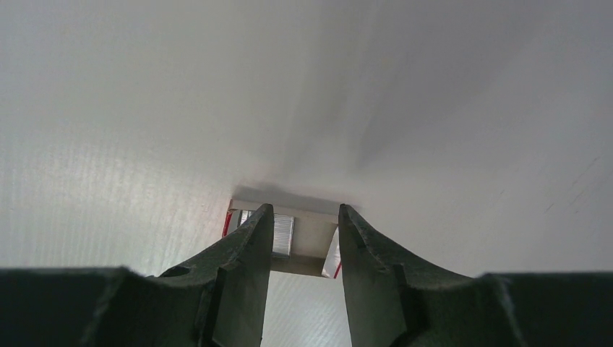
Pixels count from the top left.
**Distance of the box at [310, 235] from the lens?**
around 18.2 cm

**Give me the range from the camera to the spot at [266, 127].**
around 15.2 cm

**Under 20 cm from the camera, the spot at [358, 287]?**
yep

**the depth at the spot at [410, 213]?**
around 18.2 cm

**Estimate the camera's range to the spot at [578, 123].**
around 16.4 cm

